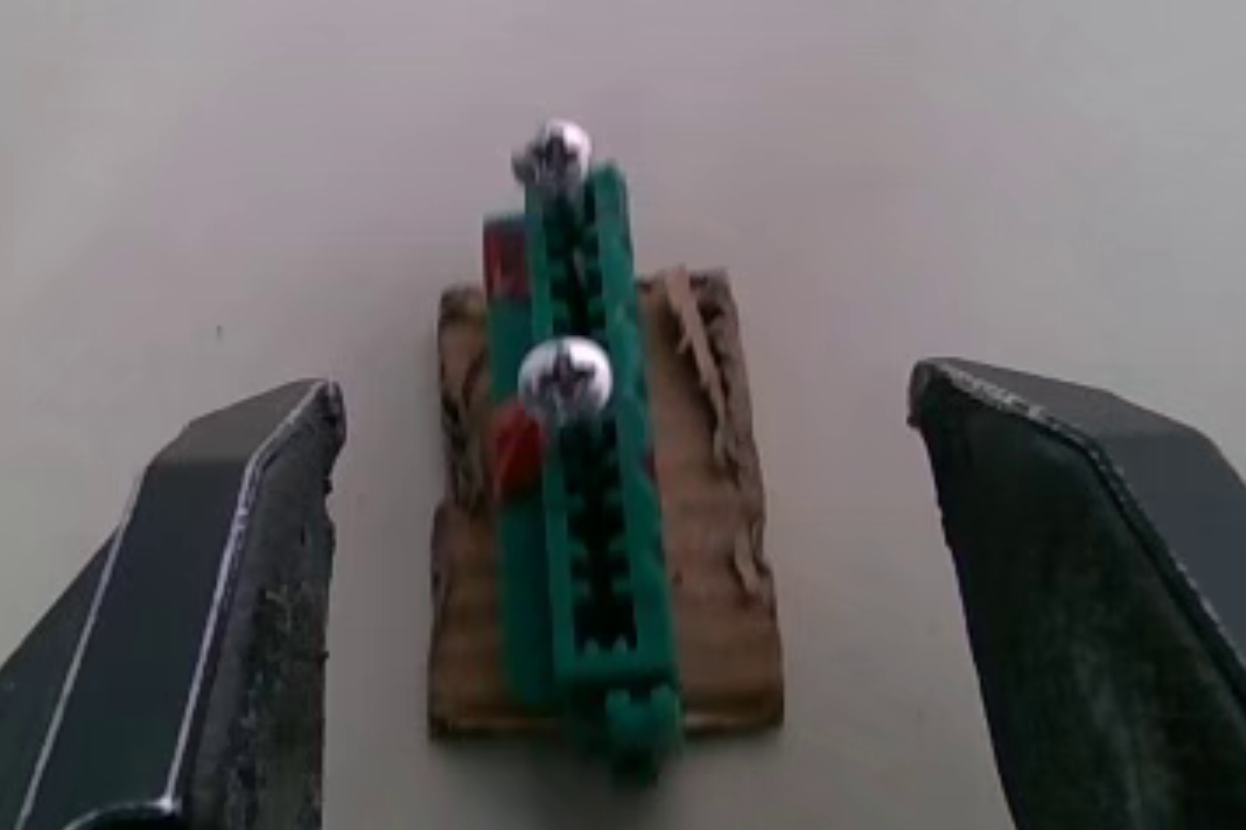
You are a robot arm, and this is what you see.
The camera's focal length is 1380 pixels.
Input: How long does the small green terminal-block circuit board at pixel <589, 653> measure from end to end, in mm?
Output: 48
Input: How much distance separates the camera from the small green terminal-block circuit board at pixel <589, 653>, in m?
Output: 0.103
